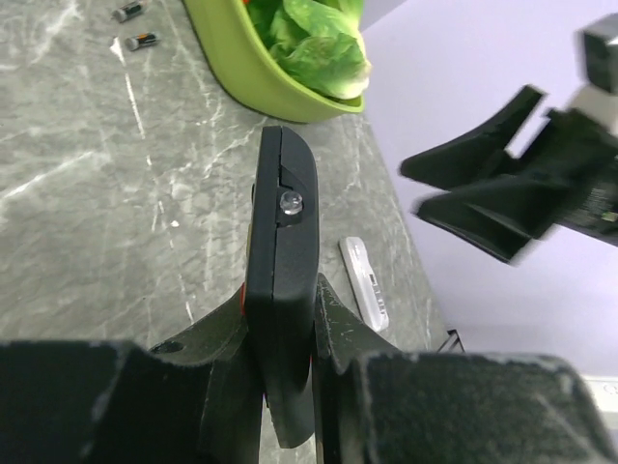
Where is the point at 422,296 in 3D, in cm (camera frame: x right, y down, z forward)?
(21.9, 11.8, 72.2)

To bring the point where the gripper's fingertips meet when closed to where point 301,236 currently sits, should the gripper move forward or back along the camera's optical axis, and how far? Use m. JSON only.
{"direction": "back", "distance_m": 0.076}

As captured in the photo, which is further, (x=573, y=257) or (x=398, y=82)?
(x=398, y=82)

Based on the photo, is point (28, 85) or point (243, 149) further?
point (243, 149)

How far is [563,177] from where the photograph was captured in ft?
0.772

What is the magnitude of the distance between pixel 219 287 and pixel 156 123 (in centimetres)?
15.5

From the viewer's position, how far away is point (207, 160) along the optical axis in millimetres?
367

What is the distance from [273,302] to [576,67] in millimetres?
830

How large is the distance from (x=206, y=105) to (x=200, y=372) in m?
0.399

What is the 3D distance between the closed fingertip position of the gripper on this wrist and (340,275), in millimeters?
352

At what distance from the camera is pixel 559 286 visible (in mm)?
686

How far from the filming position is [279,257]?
7.0cm

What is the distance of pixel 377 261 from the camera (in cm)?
60.6

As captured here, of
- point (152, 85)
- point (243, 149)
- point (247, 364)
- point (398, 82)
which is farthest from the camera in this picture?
point (398, 82)

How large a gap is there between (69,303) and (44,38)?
19.6 cm

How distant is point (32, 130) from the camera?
242 millimetres

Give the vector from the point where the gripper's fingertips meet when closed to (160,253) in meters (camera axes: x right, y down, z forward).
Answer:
(-0.106, -0.003, 0.139)

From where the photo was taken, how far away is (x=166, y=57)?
0.372 metres

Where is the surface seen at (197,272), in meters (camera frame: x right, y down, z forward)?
(-0.090, 0.031, 0.310)

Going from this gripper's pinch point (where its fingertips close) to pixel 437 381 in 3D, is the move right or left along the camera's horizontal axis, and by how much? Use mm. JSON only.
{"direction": "right", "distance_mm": 17}

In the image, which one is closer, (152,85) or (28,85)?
(28,85)

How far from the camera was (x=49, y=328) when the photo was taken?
21.2cm

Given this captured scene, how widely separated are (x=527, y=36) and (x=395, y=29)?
0.896 ft

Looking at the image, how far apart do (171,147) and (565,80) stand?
0.707m

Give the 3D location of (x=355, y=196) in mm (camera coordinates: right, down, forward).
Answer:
(80, -63, 629)

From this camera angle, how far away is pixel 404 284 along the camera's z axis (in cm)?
66.9

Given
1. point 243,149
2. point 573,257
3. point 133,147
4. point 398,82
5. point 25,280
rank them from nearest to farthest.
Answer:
1. point 25,280
2. point 133,147
3. point 243,149
4. point 573,257
5. point 398,82
